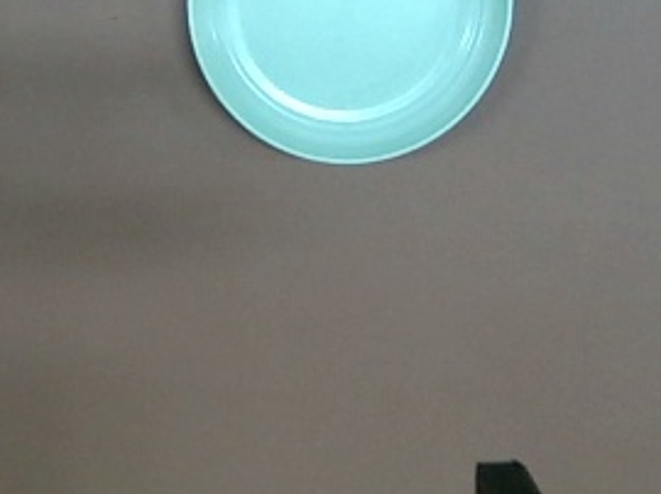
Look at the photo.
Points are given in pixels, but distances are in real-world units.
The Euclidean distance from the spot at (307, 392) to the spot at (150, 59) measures 25.5 centimeters.
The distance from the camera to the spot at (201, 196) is 62.4 centimeters.
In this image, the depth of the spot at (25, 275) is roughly 63.7 centimeters.
